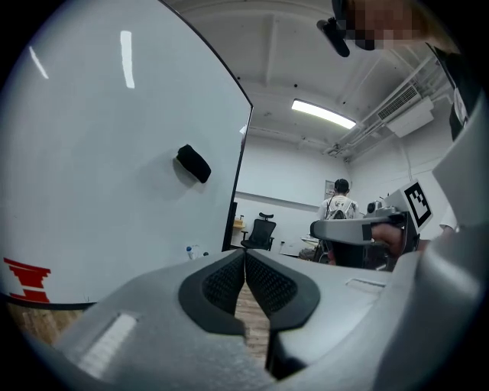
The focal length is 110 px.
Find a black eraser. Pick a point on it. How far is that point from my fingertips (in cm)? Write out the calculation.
Where the fingertips would meet: pixel (251, 247), depth ≈ 11.0 cm
Black eraser: pixel (193, 163), depth ≈ 28.8 cm
Forward = object depth - fingertip depth = 28.8 - 11.0 = 17.8 cm
Right of the fingertips ≈ -14.2 cm
Down from the fingertips ≈ -13.6 cm
Total distance = sqrt(forward^2 + right^2 + down^2) = sqrt(17.8^2 + (-14.2)^2 + (-13.6)^2) = 26.5 cm
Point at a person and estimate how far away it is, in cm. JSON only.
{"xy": [340, 205], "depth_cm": 107.3}
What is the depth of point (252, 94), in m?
1.935
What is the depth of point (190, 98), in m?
0.270
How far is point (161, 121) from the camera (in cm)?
22.0
